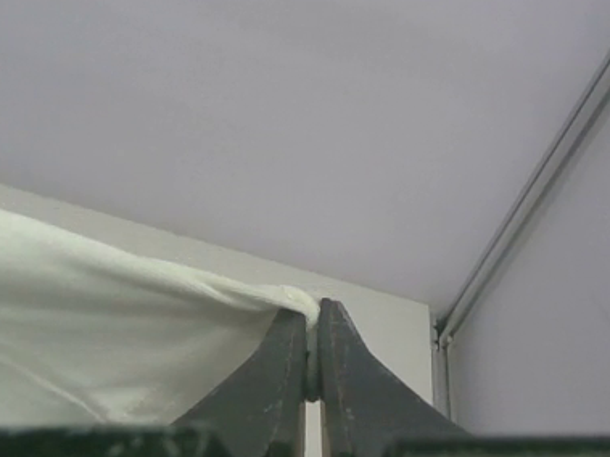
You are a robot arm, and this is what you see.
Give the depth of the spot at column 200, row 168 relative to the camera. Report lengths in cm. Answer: Its depth is about 86.0cm.
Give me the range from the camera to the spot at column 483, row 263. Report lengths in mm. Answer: It's 889mm away.
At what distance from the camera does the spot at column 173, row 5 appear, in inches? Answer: The depth is 28.5in.
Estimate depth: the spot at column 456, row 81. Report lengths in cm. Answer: Roughly 74.0cm.
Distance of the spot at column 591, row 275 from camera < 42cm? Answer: no
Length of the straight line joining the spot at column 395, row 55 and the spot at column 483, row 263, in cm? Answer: I'd say 33.2cm.
